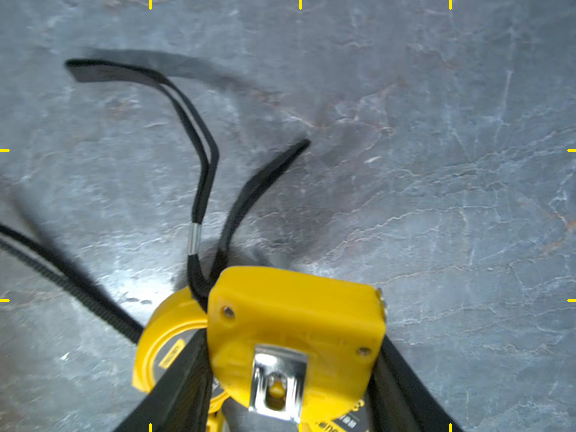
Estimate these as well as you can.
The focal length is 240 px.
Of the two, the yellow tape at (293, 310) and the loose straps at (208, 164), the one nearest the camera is the yellow tape.
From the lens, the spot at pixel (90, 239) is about 135 mm away.
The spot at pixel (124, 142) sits 122 mm from the camera.
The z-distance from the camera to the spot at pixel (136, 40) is 110 mm.
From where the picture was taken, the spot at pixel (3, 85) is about 112 mm away.
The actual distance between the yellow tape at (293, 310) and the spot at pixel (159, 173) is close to 99 mm.
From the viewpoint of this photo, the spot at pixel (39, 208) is 129 mm away.
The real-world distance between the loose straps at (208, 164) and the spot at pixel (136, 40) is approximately 60 mm.
